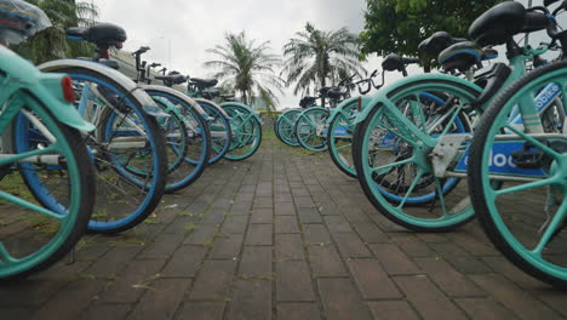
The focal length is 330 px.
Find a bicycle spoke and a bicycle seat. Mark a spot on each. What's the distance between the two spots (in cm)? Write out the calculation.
Bicycle spoke: at (526, 187), depth ≈ 87.5 cm
Bicycle seat: at (464, 56), depth ≈ 125.2 cm
Difference in the image plane ≈ 46.9 cm
Depth difference = 125.2 - 87.5 = 37.7 cm
Total distance = √(difference in the image plane² + depth difference²) = √(46.9² + 37.7²) = 60.2 cm
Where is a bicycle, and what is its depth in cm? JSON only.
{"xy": [115, 132], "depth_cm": 127.0}
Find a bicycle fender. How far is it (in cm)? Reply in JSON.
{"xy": [112, 75], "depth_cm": 115.5}
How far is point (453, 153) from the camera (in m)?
1.179
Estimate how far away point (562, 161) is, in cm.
88.8
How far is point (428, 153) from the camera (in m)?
1.242
